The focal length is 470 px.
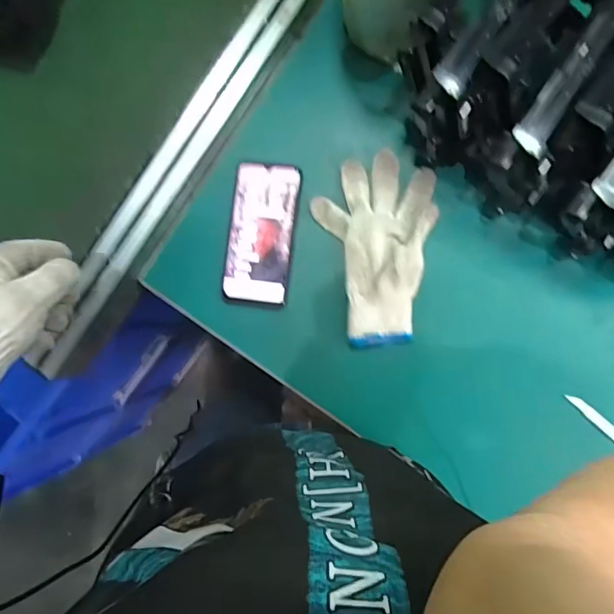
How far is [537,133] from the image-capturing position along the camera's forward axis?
0.382 meters

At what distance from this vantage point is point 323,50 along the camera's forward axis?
555 mm

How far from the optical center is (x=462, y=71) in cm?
38.7

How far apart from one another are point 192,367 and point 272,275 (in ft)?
3.237

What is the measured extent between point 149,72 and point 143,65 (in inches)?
0.44

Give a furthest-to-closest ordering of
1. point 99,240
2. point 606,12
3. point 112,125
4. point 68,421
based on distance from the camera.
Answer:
point 68,421, point 112,125, point 99,240, point 606,12

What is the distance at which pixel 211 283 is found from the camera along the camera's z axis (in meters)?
0.554

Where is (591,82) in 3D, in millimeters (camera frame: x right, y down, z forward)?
(237, -187, 392)

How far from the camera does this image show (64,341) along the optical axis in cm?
52.6

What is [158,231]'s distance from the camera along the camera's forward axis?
21.46 inches

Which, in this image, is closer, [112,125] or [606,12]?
[606,12]

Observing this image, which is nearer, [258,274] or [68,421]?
[258,274]

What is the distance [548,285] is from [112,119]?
1.957ft

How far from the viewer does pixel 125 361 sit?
3.137 feet

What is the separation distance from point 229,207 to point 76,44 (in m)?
0.280

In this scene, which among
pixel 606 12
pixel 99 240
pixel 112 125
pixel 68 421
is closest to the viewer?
pixel 606 12

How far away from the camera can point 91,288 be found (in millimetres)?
525

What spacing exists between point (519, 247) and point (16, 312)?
0.499m

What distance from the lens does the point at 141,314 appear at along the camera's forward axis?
2.993ft

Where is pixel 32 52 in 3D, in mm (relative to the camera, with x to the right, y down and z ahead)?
(-319, -295, 547)

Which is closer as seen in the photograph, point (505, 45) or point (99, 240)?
point (505, 45)

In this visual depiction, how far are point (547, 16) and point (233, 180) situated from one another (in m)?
0.340

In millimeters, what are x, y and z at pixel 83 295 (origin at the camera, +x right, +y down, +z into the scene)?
(-247, -13, 521)
